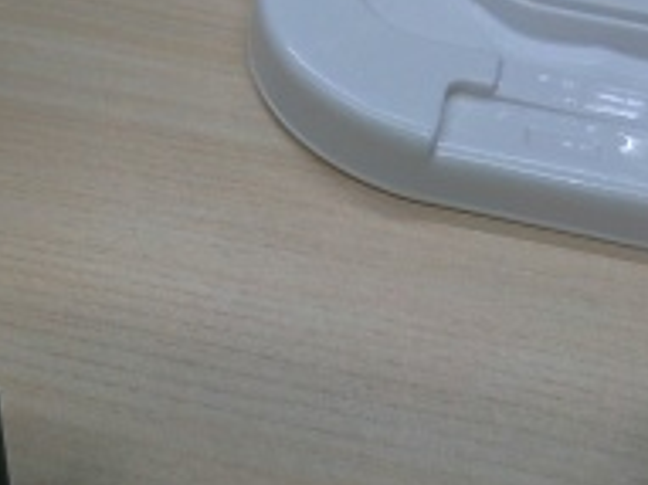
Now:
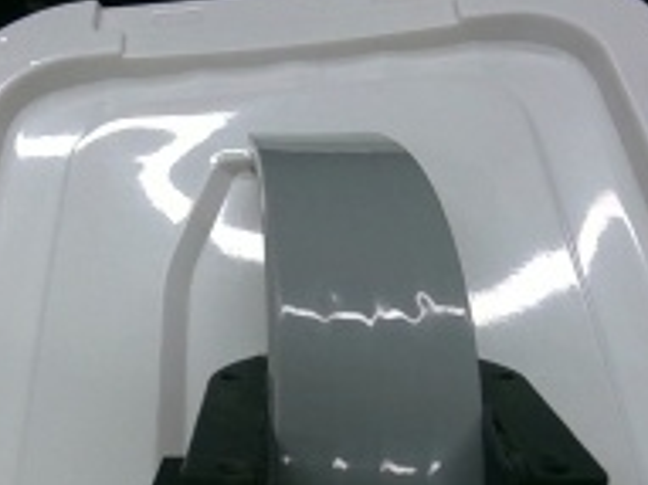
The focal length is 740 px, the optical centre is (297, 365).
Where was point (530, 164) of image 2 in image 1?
out of view
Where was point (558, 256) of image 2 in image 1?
out of view
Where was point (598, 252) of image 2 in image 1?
out of view
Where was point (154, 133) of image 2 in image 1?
out of view
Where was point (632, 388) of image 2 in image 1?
out of view
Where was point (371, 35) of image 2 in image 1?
out of view
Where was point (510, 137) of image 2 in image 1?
out of view
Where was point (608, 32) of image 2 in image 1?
out of view
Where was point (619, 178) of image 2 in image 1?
out of view
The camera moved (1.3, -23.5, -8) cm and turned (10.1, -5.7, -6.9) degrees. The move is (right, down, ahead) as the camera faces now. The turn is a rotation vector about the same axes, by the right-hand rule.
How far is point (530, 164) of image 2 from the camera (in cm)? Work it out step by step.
Match in image 1: out of view, so can't triangulate
Depth ~ 15.7 cm
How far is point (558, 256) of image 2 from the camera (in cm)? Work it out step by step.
Match in image 1: out of view, so can't triangulate
Depth ~ 13.9 cm
